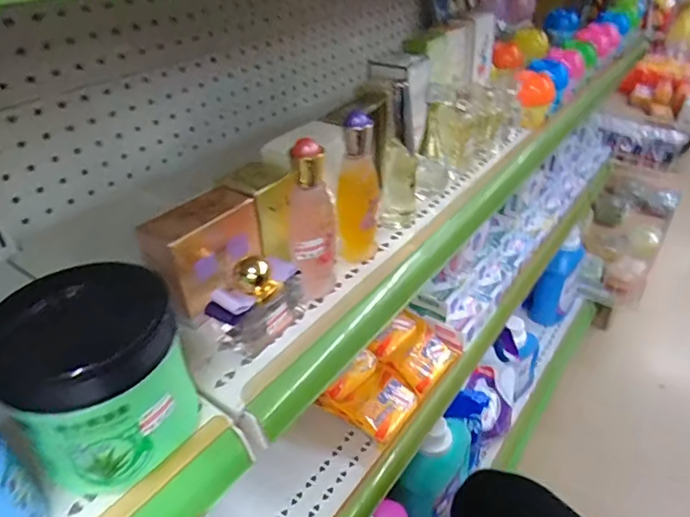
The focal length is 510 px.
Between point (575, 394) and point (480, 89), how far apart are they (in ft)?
4.462

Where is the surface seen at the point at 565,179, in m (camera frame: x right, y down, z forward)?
(0.484, -0.173, 1.129)

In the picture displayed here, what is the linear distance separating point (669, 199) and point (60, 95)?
1938 mm

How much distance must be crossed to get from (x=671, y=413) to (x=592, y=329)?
50.2 cm

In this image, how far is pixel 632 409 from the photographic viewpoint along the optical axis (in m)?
1.702

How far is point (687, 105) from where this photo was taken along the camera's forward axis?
1.396 m

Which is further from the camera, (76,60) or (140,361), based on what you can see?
(76,60)

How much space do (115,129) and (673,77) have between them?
1762mm

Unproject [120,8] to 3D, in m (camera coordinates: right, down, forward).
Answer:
(-0.238, -0.265, 0.543)

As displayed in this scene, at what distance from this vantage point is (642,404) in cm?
169.8

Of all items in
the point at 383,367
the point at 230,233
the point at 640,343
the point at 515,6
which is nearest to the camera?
the point at 230,233

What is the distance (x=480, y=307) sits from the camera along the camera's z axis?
0.812 m

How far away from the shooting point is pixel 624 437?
172.1 centimetres

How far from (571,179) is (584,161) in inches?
2.38

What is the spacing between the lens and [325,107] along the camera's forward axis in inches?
35.55

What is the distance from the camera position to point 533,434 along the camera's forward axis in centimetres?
167.6

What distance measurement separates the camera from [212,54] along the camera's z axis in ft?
2.176

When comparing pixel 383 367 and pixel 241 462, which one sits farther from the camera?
pixel 383 367

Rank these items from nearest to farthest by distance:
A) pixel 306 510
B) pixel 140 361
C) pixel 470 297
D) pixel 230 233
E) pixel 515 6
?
1. pixel 140 361
2. pixel 230 233
3. pixel 306 510
4. pixel 470 297
5. pixel 515 6

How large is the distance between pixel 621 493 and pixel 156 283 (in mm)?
1970

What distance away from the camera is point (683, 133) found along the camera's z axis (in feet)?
4.333

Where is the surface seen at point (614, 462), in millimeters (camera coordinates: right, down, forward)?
(907, 686, 1728)

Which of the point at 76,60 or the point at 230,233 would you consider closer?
the point at 230,233
